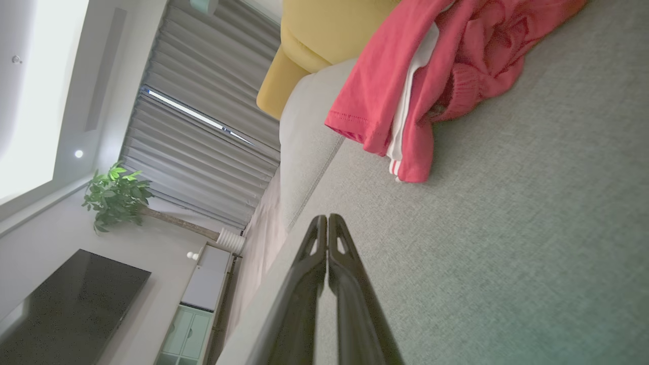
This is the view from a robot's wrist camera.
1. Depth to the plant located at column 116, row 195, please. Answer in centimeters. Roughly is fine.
around 282 cm
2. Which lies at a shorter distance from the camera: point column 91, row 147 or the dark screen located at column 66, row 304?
the dark screen located at column 66, row 304
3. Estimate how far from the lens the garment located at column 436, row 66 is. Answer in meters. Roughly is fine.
around 0.17 m
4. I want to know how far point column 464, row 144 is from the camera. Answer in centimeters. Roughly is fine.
around 18 cm
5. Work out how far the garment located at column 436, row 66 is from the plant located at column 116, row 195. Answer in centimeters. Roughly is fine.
around 363 cm
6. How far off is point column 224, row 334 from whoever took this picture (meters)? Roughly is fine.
around 2.29 m
